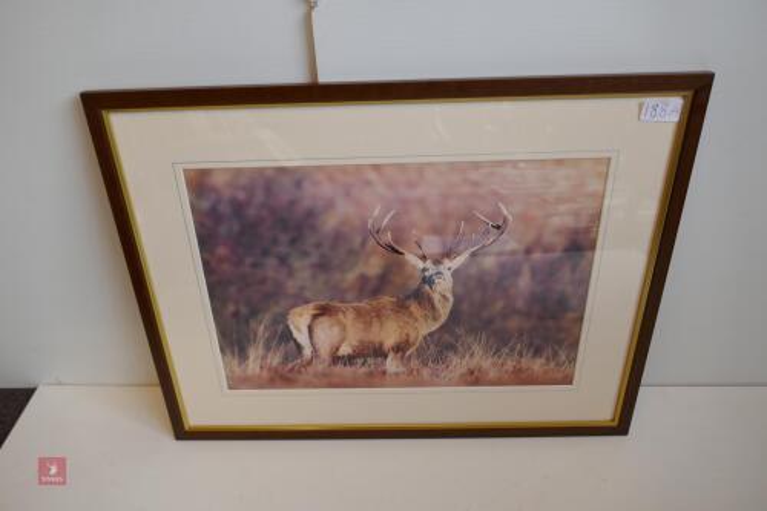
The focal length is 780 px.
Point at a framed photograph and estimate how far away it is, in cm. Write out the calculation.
Pixel: (399, 247)
Opposite edges: (128, 257), (671, 238)
Apparent span = sqrt((671 - 128)**2 + (257 - 238)**2) = 543 px
True span ~ 61.7 cm
Depth = focal length * true span / apparent span = 780 * 61.7 / 543 = 88.6 cm
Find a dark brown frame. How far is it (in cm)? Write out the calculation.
Pixel: (404, 91)
Opposite edges: (114, 215), (684, 192)
Apparent span = sqrt((684 - 114)**2 + (215 - 192)**2) = 570 px
True span ~ 58.9 cm
Depth = focal length * true span / apparent span = 780 * 58.9 / 570 = 80.6 cm
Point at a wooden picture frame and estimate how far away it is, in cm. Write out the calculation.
Pixel: (381, 118)
Opposite edges: (123, 238), (680, 210)
Apparent span = sqrt((680 - 123)**2 + (238 - 210)**2) = 558 px
True span ~ 59.4 cm
Depth = focal length * true span / apparent span = 780 * 59.4 / 558 = 83.0 cm
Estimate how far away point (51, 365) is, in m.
1.070
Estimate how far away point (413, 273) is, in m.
0.907
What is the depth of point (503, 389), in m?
0.975
